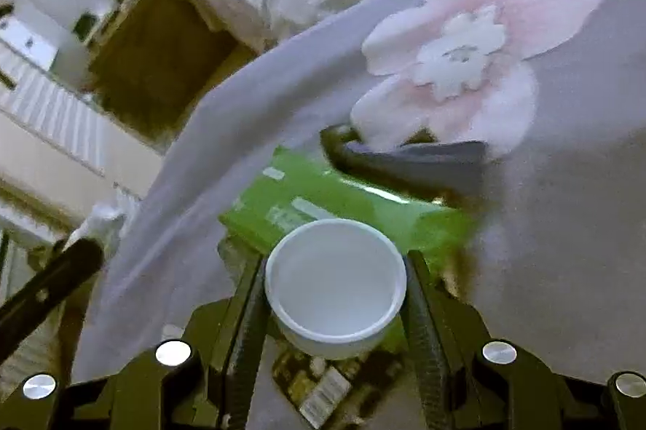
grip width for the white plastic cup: 0.037 m
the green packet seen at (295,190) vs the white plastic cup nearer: The white plastic cup
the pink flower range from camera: 0.254 m
